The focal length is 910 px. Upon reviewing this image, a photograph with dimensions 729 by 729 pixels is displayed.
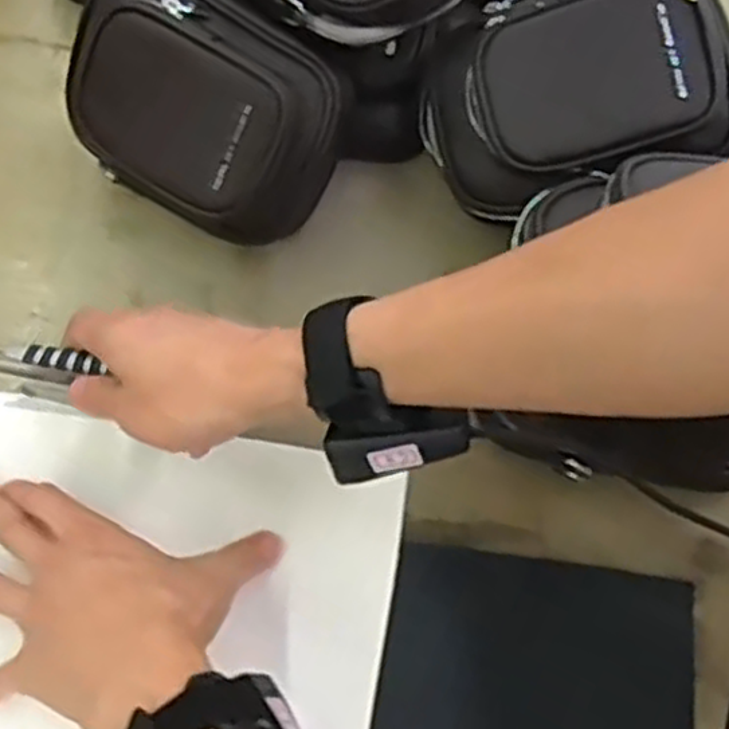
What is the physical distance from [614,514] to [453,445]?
0.562 feet

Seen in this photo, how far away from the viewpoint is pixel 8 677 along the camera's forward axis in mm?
475

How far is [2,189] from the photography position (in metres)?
0.611

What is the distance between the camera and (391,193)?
0.631 metres

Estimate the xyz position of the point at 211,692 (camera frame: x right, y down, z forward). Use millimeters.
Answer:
(-64, 137, 386)

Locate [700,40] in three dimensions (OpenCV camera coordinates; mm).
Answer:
(185, -178, 502)

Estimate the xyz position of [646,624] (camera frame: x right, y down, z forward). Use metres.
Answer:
(0.164, 0.151, 0.542)

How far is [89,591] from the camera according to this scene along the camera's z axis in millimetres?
453

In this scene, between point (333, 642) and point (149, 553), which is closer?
point (149, 553)

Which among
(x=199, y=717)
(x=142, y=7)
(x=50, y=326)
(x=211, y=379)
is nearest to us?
(x=199, y=717)

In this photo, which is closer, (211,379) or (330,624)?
(211,379)

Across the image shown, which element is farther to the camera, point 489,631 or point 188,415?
point 489,631

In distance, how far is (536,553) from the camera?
54.8cm

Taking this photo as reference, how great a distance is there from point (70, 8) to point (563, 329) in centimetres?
50.4

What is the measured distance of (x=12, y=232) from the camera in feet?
1.981

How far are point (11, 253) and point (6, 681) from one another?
0.272 m

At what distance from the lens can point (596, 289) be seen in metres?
0.333

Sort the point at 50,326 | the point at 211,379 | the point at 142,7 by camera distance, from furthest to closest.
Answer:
the point at 50,326
the point at 142,7
the point at 211,379

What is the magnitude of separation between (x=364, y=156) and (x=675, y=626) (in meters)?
0.354

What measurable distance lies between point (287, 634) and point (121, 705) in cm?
14.9

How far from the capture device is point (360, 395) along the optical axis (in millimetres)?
404

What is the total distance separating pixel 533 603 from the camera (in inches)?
21.59

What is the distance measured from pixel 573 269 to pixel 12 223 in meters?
0.414
